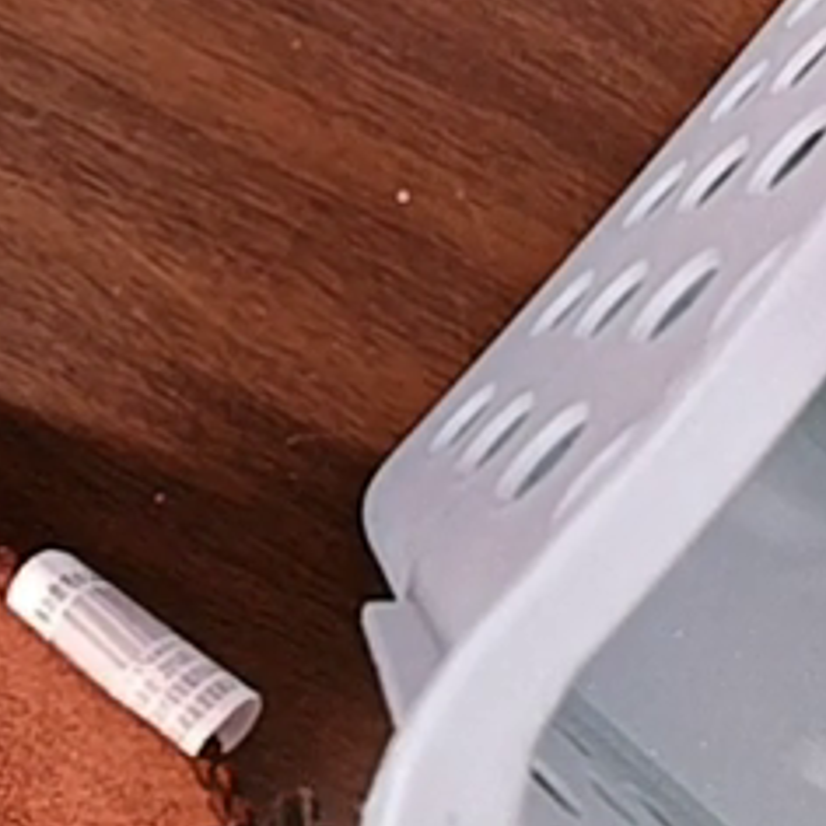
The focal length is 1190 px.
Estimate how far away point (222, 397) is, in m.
0.137
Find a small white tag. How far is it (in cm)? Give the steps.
Pixel: (117, 645)
Edge pixels: (19, 571), (240, 737)
Span in the image = √((240 - 19)² + (737 - 571)²) = 276 px
Physical span ≈ 3.1 cm
Distance = focal length · physical span / span in the image = 1190 · 3.1 / 276 = 13.4 cm
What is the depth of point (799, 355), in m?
0.052
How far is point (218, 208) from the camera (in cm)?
13.8
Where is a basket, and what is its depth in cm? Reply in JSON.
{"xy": [757, 792], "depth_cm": 13.3}
